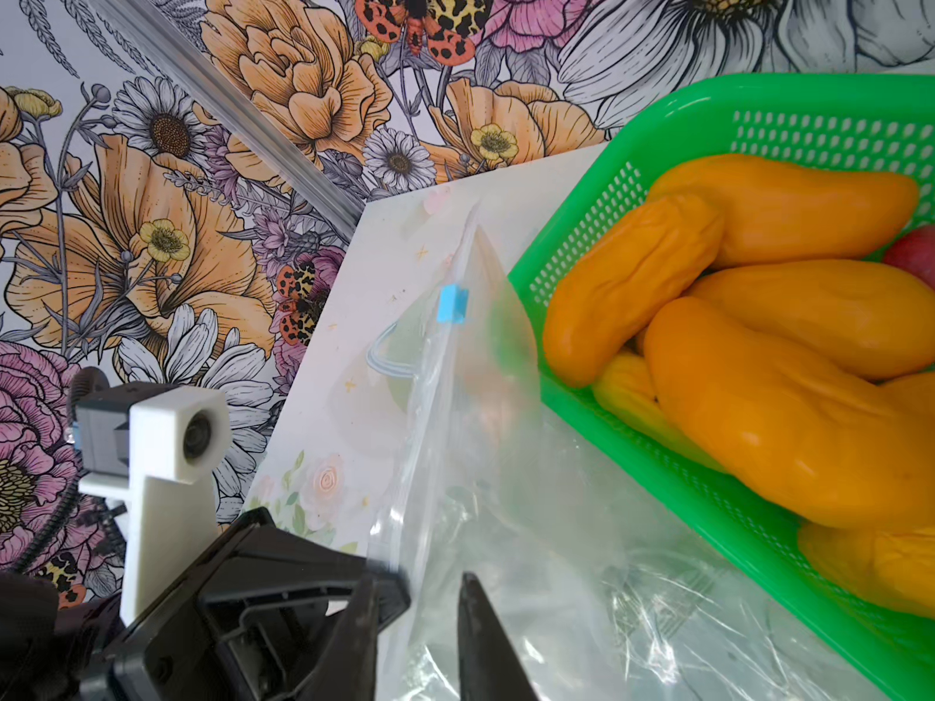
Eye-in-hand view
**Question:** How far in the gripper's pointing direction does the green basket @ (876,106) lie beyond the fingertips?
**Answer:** Approx. 21.9 centimeters.

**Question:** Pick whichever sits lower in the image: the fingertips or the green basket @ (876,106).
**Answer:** In the image, the fingertips appear lower than the green basket @ (876,106).

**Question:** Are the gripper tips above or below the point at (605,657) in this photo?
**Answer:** The gripper tips appear above the point at (605,657) in the photo.

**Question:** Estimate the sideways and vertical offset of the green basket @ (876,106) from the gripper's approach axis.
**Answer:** It's 27.7 centimeters to the right and 11.4 centimeters up.

